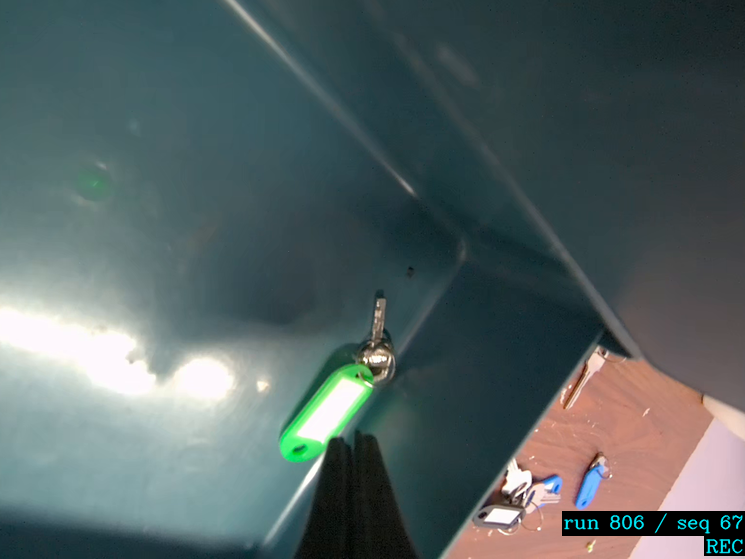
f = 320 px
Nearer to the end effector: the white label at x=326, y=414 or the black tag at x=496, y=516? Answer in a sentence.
For the black tag at x=496, y=516 versus the white label at x=326, y=414, the item nearer the tool tip is the white label.
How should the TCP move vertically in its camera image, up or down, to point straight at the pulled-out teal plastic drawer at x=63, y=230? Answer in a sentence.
To point straight at the pulled-out teal plastic drawer at x=63, y=230, the robot's hand shifts in its camera picture up.
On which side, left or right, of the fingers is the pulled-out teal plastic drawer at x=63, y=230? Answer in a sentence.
Horizontally, the pulled-out teal plastic drawer at x=63, y=230 is offset from the gripper to the left.
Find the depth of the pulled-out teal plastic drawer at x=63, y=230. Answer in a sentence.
The z-distance from the camera to the pulled-out teal plastic drawer at x=63, y=230 is 90 mm.
